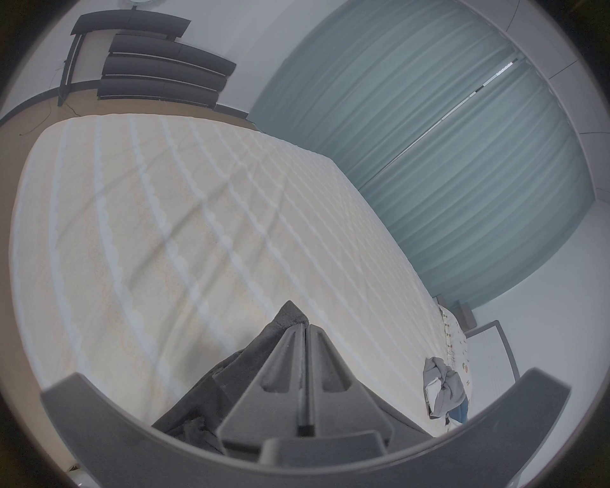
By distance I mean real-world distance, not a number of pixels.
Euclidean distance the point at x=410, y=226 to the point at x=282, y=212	1.371 m
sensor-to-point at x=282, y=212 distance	0.381 m
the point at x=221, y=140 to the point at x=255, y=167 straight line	0.126 m
